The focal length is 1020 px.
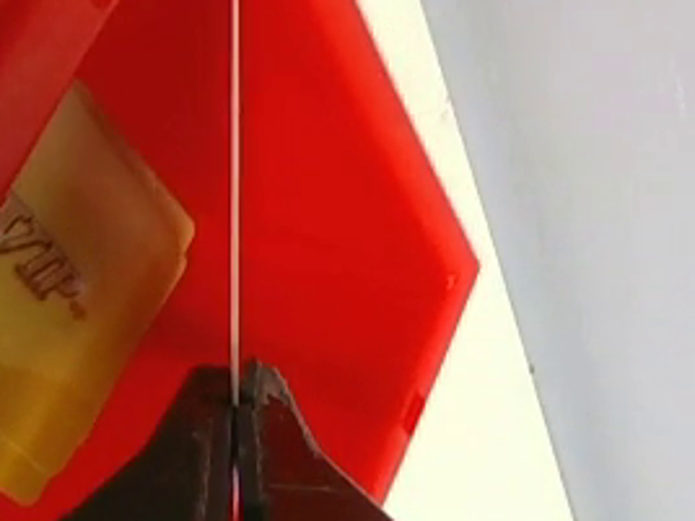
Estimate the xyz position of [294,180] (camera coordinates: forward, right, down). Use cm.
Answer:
(17.8, -1.0, -1.4)

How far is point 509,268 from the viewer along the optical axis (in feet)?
1.43

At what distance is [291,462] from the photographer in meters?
0.10

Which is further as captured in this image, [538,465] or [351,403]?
[538,465]

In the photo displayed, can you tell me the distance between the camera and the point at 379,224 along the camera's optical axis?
7.16 inches

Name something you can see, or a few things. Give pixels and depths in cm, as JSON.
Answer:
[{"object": "yellow card", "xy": [37, 296], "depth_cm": 17.8}, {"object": "thin credit card", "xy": [237, 154], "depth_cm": 17.5}]

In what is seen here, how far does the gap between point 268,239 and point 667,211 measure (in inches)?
8.60

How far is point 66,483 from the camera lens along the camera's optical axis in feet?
0.62

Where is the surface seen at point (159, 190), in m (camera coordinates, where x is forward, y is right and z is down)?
(0.201, -0.038, -0.014)

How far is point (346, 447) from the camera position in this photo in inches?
7.26

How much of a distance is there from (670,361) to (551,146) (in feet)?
0.42

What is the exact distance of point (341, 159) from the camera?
6.64 inches

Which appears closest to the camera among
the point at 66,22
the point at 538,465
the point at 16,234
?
the point at 66,22

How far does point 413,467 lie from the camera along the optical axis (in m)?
0.38

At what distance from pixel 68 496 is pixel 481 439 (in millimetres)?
275

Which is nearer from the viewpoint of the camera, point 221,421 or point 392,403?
point 221,421

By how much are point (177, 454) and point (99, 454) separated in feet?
0.31

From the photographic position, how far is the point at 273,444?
10.9 cm
